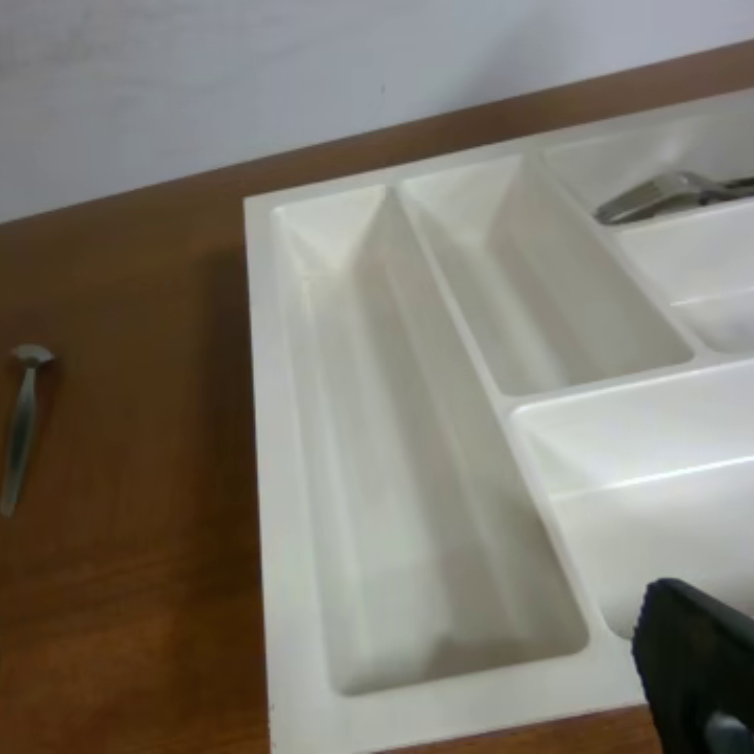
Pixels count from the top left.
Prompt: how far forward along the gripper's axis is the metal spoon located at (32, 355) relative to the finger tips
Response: 0.304 meters

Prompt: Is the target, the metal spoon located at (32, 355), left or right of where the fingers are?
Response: Left

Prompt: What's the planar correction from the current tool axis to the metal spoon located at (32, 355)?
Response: Left: 0.175 meters, down: 0.096 meters

